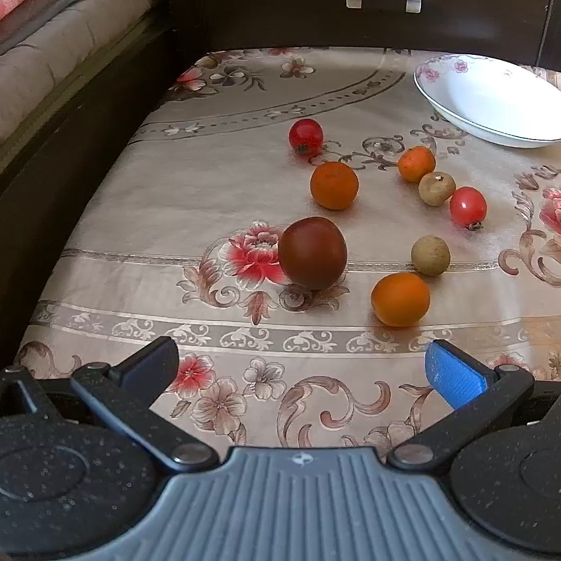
1. How far does the camera sit from the big dark red fruit @ column 312, row 253?
21.4 centimeters
2. Depth-wise, which is further back, the red tomato or the table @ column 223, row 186?
The table
3. Width across the brownish little round fruit @ column 431, row 255, please.
2.7 centimeters
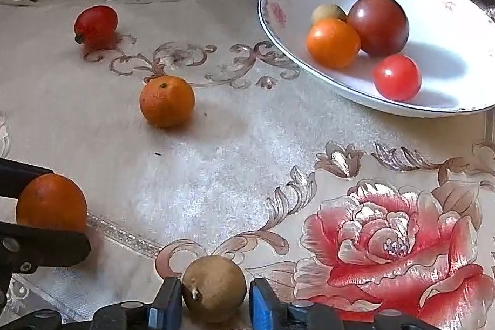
4. How far does the camera sit from the small brown fruit?
13.3 centimeters
5. Width across the small brown fruit, please.
2.4 centimeters
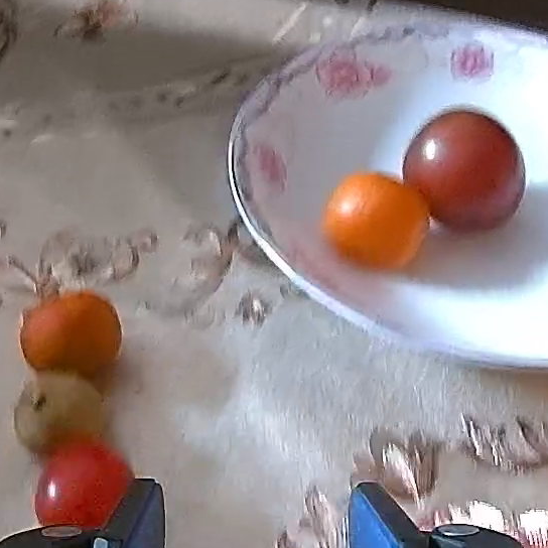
6. How far does the camera sit from the small orange?
23.5 centimeters
7. Width across the tan-brown round fruit, please.
2.7 centimeters
